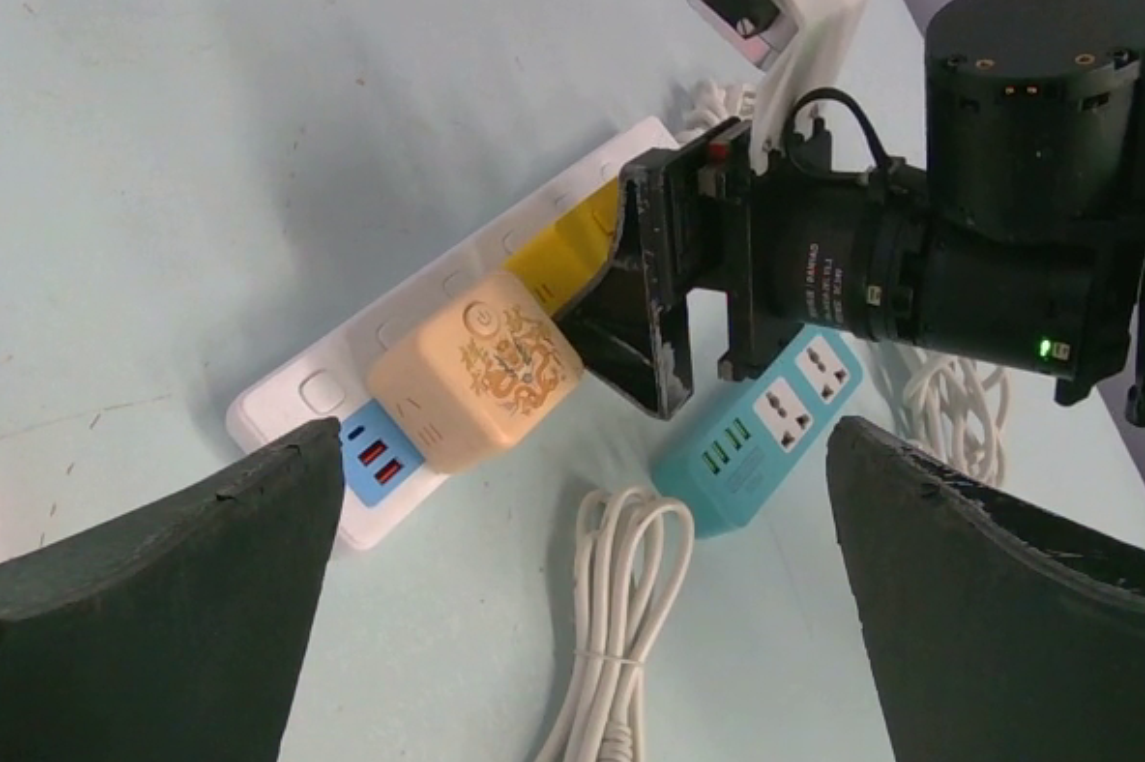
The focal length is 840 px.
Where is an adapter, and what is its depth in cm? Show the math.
Position in the image: (732, 457)
Opposite edges: (727, 391), (796, 461)
Span in pixels = √((796 - 727)² + (461 - 391)²) = 98 px
Real span ≈ 5.4 cm
Depth = focal length · real span / span in pixels = 840 · 5.4 / 98 = 46.3 cm
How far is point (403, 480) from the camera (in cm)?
33.8
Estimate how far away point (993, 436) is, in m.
0.542
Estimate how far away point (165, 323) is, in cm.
34.0
